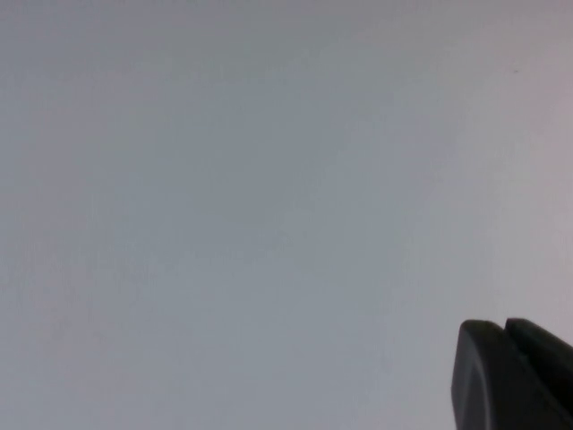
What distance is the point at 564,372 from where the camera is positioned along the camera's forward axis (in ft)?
0.287

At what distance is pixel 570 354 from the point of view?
94mm

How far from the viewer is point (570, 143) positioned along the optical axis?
0.469 m

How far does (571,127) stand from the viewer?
0.470 m
